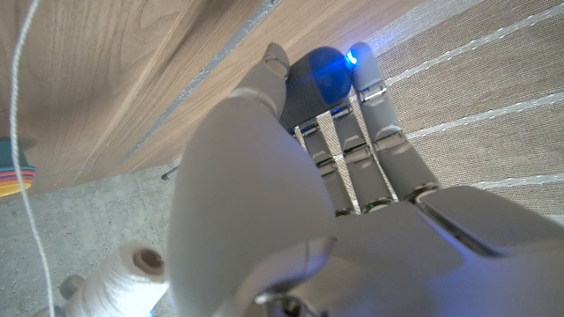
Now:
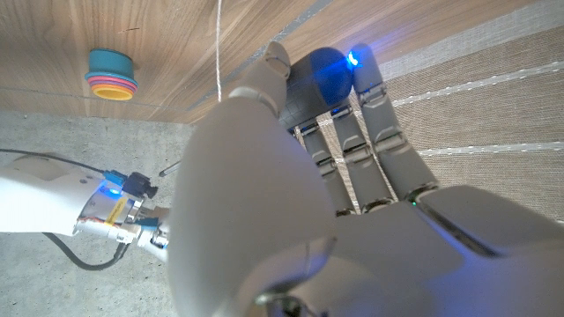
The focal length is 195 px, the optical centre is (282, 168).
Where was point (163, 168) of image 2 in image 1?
[108, 233]
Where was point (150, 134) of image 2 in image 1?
[80, 200]
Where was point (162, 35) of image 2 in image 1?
[51, 107]
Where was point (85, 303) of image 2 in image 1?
out of view
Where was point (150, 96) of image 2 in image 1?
[64, 164]
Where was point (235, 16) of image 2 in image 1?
[141, 69]
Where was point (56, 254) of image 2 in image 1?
out of view
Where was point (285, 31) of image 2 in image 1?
[206, 70]
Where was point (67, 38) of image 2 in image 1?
out of view
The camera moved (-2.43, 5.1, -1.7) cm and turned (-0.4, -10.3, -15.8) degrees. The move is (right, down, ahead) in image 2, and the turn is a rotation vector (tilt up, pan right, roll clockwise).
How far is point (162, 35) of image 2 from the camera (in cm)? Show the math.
Same point in image 1: (51, 107)
Lens distortion: small, but non-square pixels can throw off triangulation
Estimated depth ≈ 31.6 cm
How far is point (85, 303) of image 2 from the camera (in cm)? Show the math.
Same point in image 1: out of view, so can't triangulate
Estimated depth ≈ 67.3 cm
